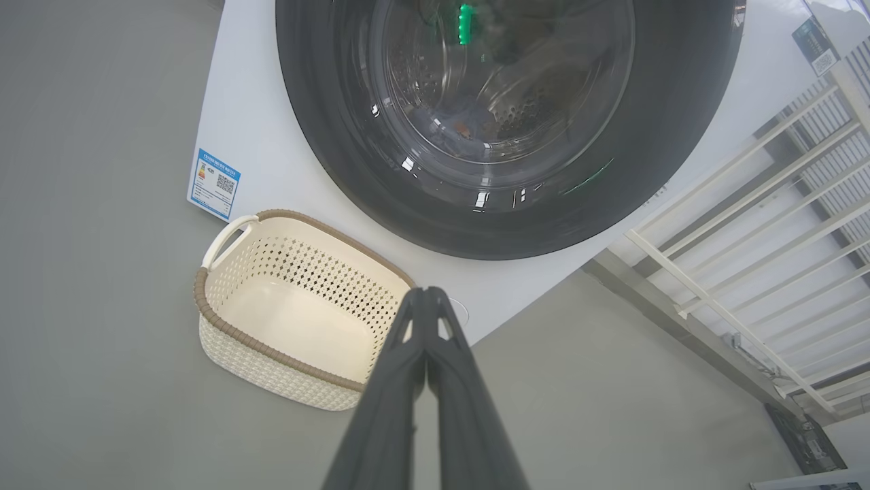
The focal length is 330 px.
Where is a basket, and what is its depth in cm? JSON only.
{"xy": [297, 293], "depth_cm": 54.8}
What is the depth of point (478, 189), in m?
0.449
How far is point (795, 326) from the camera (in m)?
1.398
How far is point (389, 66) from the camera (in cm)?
39.5
